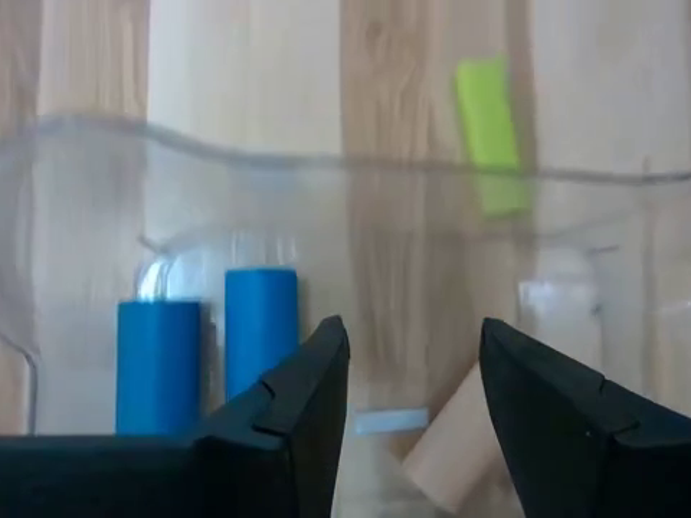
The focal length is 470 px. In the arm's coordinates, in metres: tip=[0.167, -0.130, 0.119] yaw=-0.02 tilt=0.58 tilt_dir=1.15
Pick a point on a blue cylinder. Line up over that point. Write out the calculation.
Blue cylinder: pixel (261, 288)
Where the gripper would land: (333, 346)
Error right in the image ≈ -0.033 m
Error up in the image ≈ 0.022 m
Image right, in the arm's axes = (cos(yaw), sin(yaw)) = (cos(-0.02), sin(-0.02)) = (1.000, -0.020)
Image up, in the arm's axes = (-sin(yaw), cos(yaw)) = (0.020, 1.000)
Move = error right × image right + error up × image up = -0.033 × (1.000, -0.020) + 0.022 × (0.020, 1.000) = (-0.033, 0.023) m
Goal = tip + move = (0.167, -0.130) + (-0.033, 0.023) = (0.134, -0.107) m
Distance to move = √((-0.033)² + 0.023²) = 0.040 m
Lined up before moving (within 0.02 m)? 0.040 ≥ 0.02, so no
